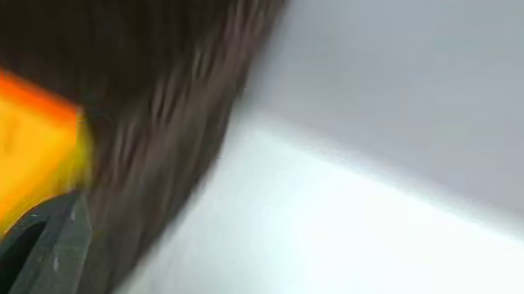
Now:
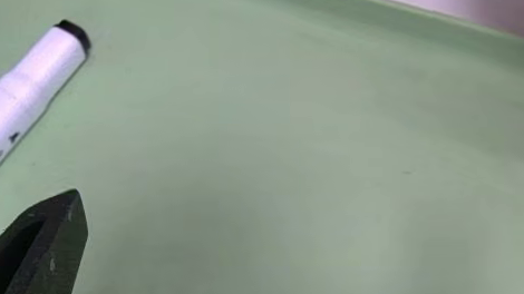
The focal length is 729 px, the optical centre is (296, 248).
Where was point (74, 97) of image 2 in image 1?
out of view
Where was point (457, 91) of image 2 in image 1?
out of view
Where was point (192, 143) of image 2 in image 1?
out of view
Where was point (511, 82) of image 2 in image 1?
out of view
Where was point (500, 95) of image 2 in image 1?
out of view
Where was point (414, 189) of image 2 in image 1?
out of view
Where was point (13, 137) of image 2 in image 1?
out of view
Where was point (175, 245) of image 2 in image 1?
out of view
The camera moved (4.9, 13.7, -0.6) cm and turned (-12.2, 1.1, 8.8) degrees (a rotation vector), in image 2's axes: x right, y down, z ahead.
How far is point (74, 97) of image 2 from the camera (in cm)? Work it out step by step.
Match in image 1: out of view, so can't triangulate
Estimated depth ≈ 25.6 cm
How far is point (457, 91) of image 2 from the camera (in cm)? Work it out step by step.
Match in image 1: out of view, so can't triangulate
Estimated depth ≈ 26.2 cm
